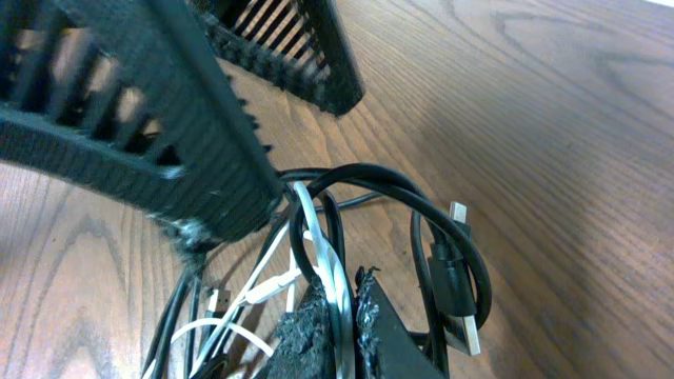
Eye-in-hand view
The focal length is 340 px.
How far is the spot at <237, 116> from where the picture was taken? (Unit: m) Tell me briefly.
Close to 0.051 m.

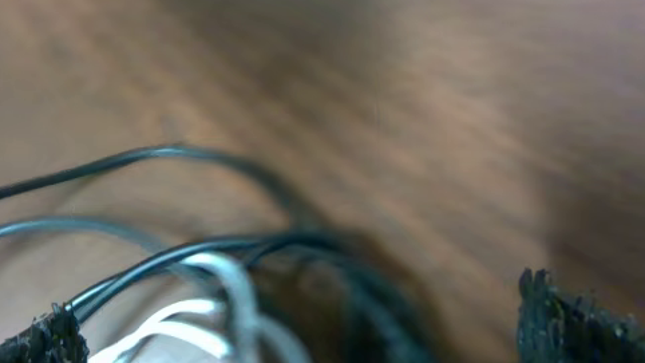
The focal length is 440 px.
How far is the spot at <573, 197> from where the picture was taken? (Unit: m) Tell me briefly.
Close to 0.164 m.

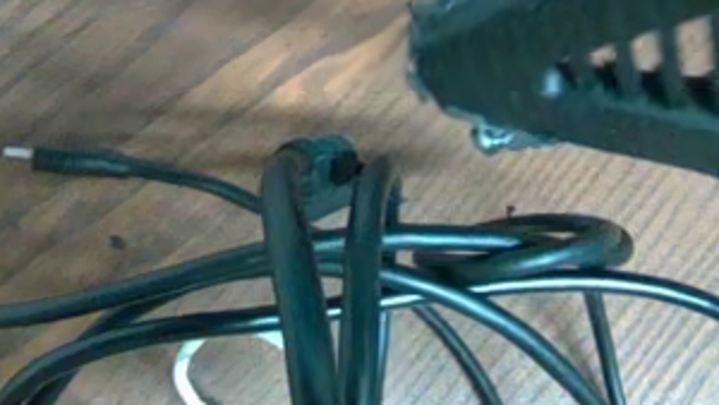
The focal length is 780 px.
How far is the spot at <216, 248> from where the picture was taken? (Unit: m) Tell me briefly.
Close to 0.222 m.

